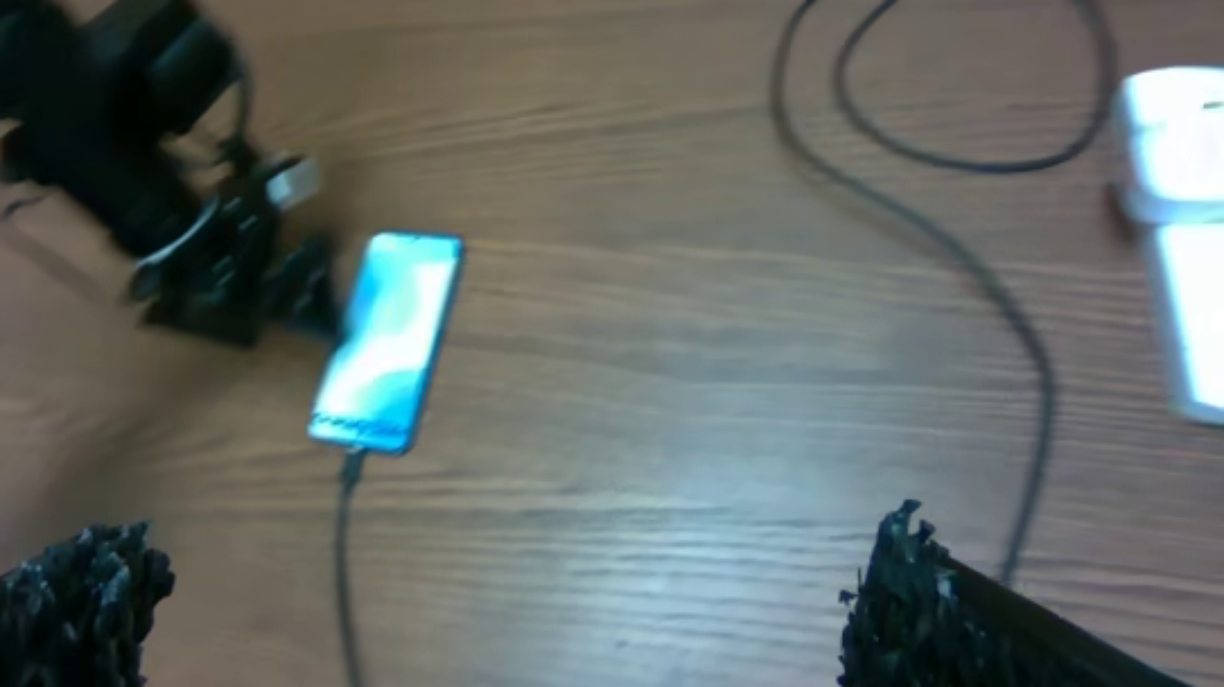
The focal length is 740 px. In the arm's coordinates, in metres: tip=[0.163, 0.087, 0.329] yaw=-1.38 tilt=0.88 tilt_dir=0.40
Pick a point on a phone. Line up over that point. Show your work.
Phone: pixel (378, 369)
Spot straight below the gripper: (665, 615)
Error right in the picture: about -0.181 m
Error up in the picture: about 0.155 m
Picture right, in the arm's axes = (cos(yaw), sin(yaw)) = (cos(-1.38), sin(-1.38)) = (0.190, -0.982)
Picture up, in the arm's axes = (-sin(yaw), cos(yaw)) = (0.982, 0.190)
Move = error right * picture right + error up * picture up = -0.181 * (0.190, -0.982) + 0.155 * (0.982, 0.190) = (0.118, 0.207) m
Goal = tip + move = (0.163, 0.087) + (0.118, 0.207) = (0.281, 0.294) m
Distance to move = sqrt(0.118^2 + 0.207^2) = 0.238 m
Already lined up (within 0.02 m)? 0.238 >= 0.02, so no
